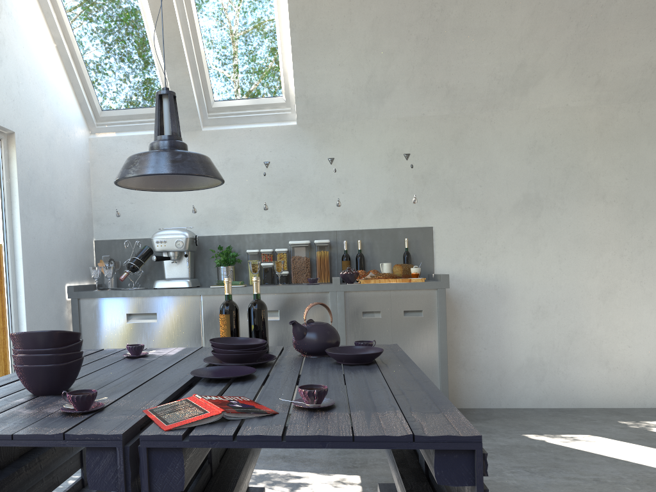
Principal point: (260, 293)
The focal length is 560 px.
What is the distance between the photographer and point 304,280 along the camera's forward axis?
4522mm

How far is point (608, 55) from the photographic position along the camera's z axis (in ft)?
13.2

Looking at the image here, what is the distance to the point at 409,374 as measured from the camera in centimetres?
193

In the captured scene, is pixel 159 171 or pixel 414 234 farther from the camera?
pixel 414 234

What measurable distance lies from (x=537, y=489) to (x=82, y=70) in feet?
14.1

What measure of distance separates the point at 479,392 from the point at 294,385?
3228 millimetres

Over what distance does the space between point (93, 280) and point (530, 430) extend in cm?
359

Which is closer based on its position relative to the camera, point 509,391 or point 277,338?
point 277,338

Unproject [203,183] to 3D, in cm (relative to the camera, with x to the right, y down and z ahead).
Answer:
(-23, -47, 237)

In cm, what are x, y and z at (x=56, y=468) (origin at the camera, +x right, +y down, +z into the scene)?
(-92, 79, 254)

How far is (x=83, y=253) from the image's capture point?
464 cm

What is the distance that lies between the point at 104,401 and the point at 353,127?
356 cm

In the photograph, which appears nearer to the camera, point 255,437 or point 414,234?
point 255,437

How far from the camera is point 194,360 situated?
2.41 metres

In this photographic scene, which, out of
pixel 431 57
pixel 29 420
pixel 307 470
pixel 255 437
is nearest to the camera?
pixel 255 437

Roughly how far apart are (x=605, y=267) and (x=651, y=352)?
0.75 meters

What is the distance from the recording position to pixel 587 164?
435 cm

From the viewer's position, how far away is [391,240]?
4.54 metres

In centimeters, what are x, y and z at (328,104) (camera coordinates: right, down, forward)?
(57, -150, 446)

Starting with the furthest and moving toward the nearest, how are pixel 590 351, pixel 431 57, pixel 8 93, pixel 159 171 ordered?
pixel 590 351 → pixel 431 57 → pixel 8 93 → pixel 159 171

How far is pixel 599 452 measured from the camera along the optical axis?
3396 millimetres

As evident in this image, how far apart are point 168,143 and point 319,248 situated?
2520 millimetres

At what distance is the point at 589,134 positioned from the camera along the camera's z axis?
171 inches
